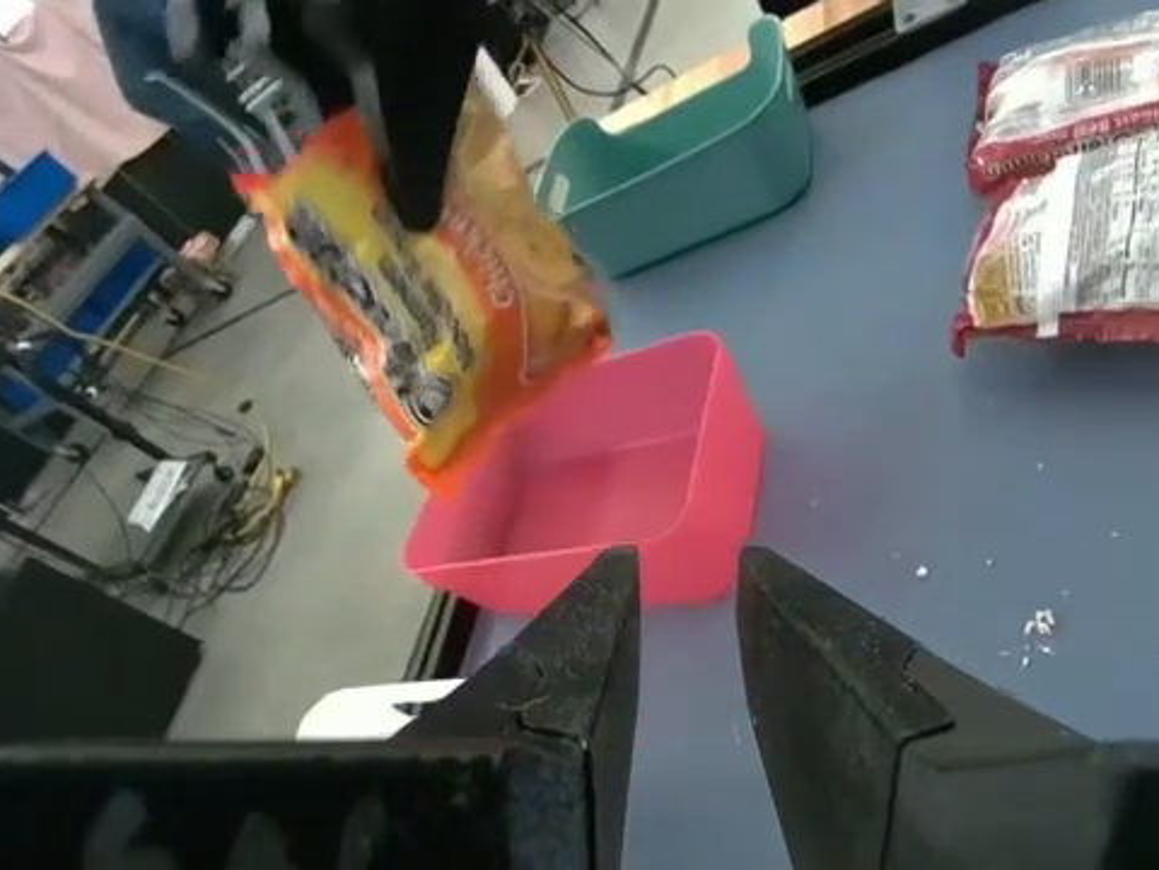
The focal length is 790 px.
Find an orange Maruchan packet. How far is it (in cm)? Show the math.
Pixel: (457, 310)
Opposite edges: (336, 338), (534, 213)
Apparent span = √((534 - 336)² + (338 - 213)²) = 234 px
Real span ≈ 9.1 cm
Depth = focal length × real span / apparent span = 790 × 9.1 / 234 = 30.7 cm
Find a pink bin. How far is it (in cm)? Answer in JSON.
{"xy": [624, 467], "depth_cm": 47.1}
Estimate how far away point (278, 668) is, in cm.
207.3
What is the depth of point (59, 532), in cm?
349.6
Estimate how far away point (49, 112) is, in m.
4.536
